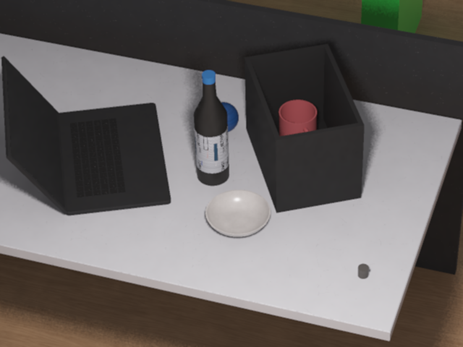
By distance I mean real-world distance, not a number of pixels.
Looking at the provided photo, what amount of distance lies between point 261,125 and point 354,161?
0.23 meters

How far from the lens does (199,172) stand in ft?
11.81

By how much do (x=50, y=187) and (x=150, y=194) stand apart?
9.06 inches

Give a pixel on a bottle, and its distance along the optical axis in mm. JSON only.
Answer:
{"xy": [211, 135], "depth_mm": 3502}

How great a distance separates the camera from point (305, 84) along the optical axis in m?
3.68

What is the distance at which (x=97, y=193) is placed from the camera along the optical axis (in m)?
3.58

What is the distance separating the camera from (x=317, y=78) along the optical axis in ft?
12.08

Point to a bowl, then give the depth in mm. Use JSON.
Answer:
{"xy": [238, 212], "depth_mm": 3533}

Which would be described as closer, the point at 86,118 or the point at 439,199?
the point at 86,118

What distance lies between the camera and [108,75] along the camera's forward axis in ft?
12.85

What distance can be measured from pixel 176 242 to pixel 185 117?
0.43 m

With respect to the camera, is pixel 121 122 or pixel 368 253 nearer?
pixel 368 253

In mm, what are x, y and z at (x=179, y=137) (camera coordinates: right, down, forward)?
(-124, -86, 3735)

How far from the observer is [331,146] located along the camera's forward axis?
3436 mm

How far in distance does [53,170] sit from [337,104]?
26.38 inches

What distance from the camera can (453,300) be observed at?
13.656ft

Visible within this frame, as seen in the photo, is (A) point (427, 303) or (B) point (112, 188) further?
(A) point (427, 303)

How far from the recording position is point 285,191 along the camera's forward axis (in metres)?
3.50

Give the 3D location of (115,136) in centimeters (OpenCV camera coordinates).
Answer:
(-27.7, -8.7, 372.3)
